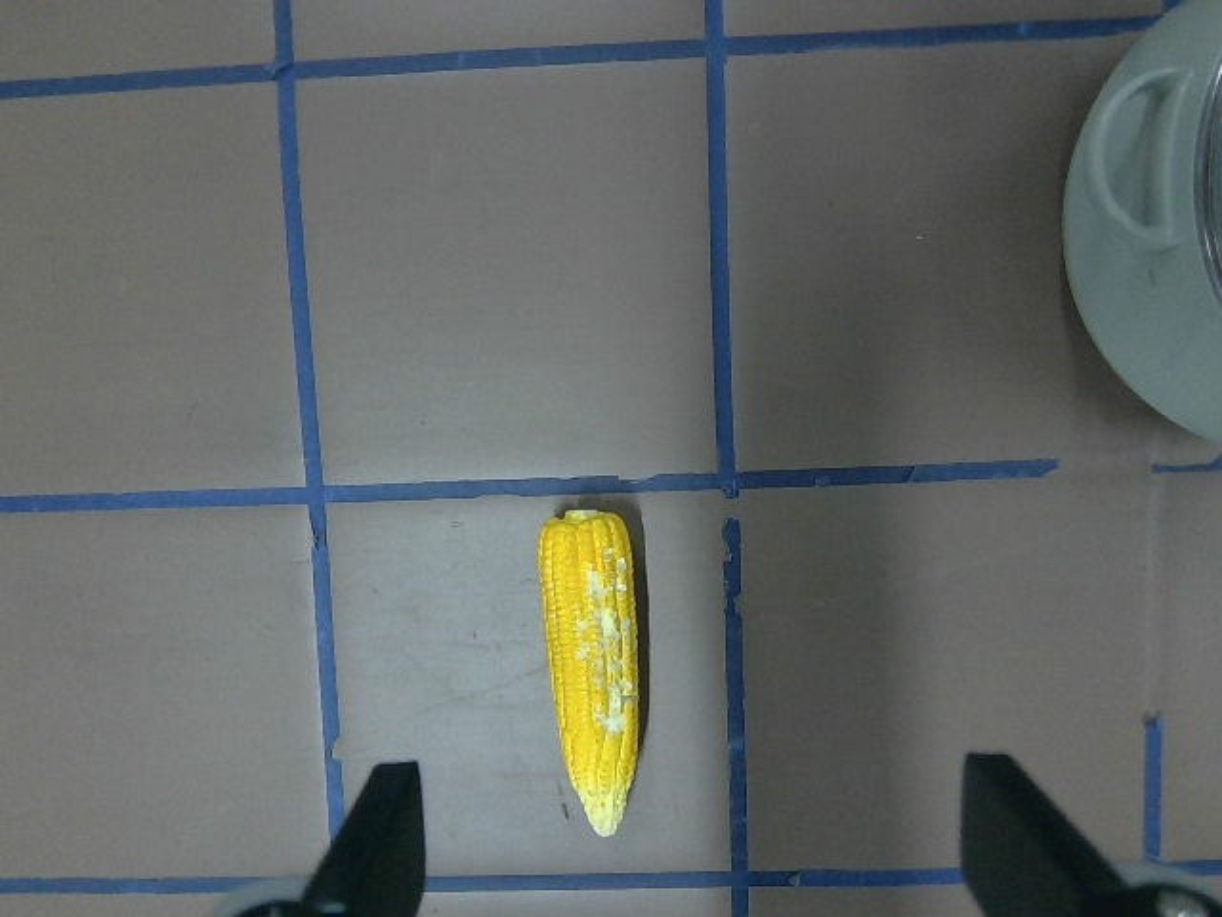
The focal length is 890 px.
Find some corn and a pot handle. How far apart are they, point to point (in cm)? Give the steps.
Corn: pixel (583, 545), depth ≈ 47.4 cm
Pot handle: pixel (1148, 218), depth ≈ 37.8 cm
Offset in the image plane ≈ 28.7 cm
Depth offset = 47.4 - 37.8 = 9.6 cm
Distance = √(offset in the image plane² + depth offset²) = √(28.7² + 9.6²) = 30.3 cm
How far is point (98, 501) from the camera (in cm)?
52.4
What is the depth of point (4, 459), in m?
0.524
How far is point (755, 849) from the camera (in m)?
0.529
